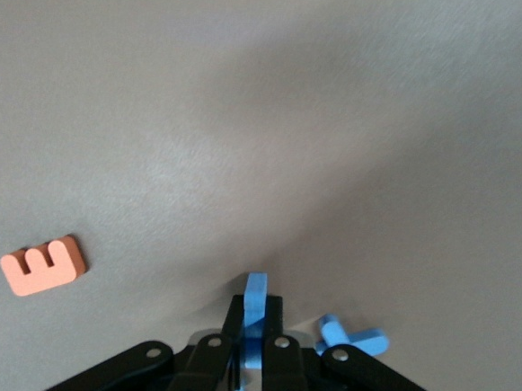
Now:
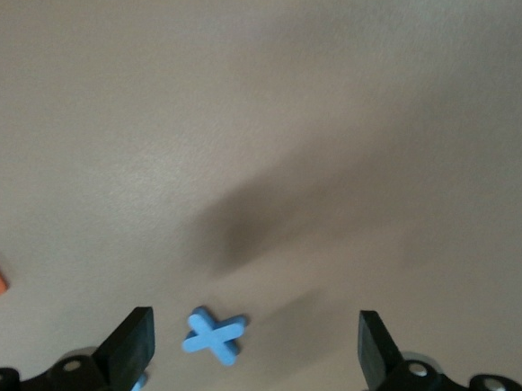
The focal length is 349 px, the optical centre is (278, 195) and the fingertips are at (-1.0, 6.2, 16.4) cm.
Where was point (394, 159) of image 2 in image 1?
out of view
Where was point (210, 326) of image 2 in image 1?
[348, 337]
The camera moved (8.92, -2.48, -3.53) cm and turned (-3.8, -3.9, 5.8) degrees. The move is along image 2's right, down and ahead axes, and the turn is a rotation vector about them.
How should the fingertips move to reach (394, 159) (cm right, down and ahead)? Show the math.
Match in image 1: out of view, so can't triangulate
Estimated depth: about 17.6 cm
Right of the camera = (x - centre x) * depth / focal length = (394 - 278) * 17.6 / 349 = 5.8 cm
Down from the camera = (y - centre y) * depth / focal length = (159 - 195) * 17.6 / 349 = -1.8 cm
Offset = (right, down, depth) - fingertips = (5.8, -1.8, 17.6) - (-1.0, 6.2, 16.4) = (6.8, -8.0, 1.2) cm
Is that point where the fingertips would close? no
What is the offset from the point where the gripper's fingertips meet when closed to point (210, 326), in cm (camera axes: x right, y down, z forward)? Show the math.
Match in image 1: (348, 337)
Lens distortion: small
Without the rotation = (348, 337) rotated by (3.8, 3.9, -5.8) degrees = (384, 304)
Disparity in x = 384 - 210 = 174 px
Pixels from centre = 384 - 278 = 106 px
Depth = (focal length * move right - pixels from centre * move ahead) / disparity = (349 * 8.92 - 106 * (-3.53)) / 174 = (3113.08 - (-374.18)) / 174 = 3487.26 / 174 = 20.0 cm
Right of the camera = (x - centre x) * depth / focal length = (210 - 278) * 20.0 / 349 = -3.9 cm
Down from the camera = (y - centre y) * depth / focal length = (326 - 195) * 20.0 / 349 = 7.5 cm
Offset = (right, down, depth) - fingertips = (-3.9, 7.5, 20.0) - (-1.0, 6.2, 16.4) = (-2.9, 1.3, 3.6) cm
Is that point where the fingertips would close? no
